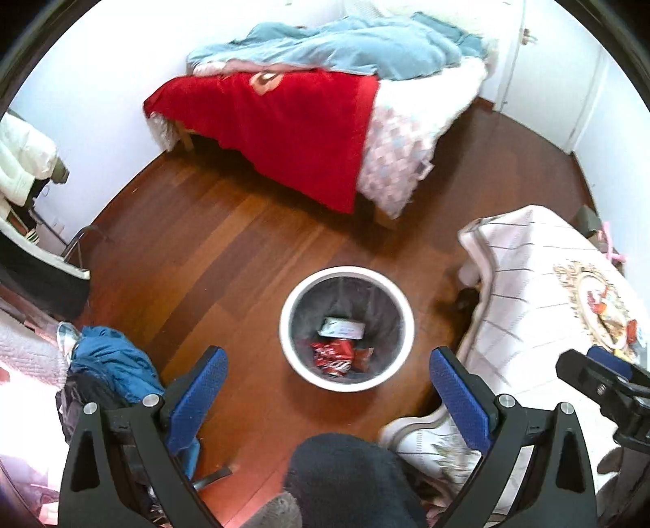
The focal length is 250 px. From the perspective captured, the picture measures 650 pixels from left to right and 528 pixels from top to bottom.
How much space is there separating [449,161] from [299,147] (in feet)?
2.721

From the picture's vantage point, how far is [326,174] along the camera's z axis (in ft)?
2.356

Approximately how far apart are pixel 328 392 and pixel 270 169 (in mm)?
769

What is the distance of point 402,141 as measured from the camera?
1.667 ft

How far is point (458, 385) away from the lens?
0.261ft

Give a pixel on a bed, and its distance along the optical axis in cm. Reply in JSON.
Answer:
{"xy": [284, 106], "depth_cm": 61.0}

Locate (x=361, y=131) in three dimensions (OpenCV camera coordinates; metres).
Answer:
(0.086, -0.366, 0.557)

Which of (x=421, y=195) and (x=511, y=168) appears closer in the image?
(x=421, y=195)

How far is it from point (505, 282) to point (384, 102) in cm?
48.4

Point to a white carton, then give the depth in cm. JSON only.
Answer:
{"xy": [341, 328], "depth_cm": 61.9}

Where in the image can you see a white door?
(549,61)

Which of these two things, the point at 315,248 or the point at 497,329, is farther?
the point at 315,248

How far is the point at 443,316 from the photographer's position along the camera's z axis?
0.703m

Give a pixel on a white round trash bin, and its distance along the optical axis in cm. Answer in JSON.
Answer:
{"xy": [293, 301], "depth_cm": 46.3}

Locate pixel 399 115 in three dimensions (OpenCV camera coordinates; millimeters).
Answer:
(168, -374, 482)

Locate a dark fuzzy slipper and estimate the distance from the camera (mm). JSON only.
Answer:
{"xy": [345, 475], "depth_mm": 190}

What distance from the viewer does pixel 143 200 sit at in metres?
1.051

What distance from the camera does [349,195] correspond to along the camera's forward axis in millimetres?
732

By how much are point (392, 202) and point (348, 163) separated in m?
0.164

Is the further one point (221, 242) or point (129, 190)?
point (129, 190)

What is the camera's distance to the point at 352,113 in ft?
1.748

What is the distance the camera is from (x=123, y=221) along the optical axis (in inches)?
38.92
